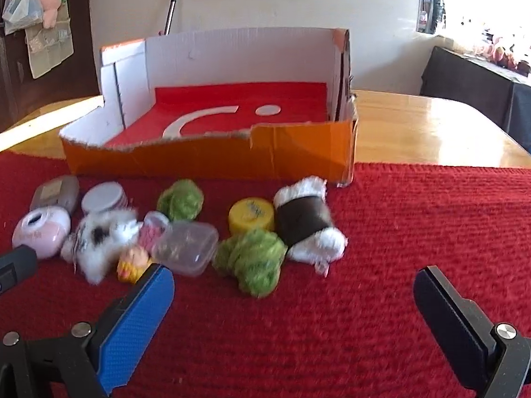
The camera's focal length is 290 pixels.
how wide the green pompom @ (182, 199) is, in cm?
3.1 cm, roughly.
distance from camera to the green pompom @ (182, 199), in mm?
It's about 193 mm away.
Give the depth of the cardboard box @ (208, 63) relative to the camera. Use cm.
Estimated at 39.7 cm.
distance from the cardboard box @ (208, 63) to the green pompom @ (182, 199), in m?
Estimated: 0.289 m.
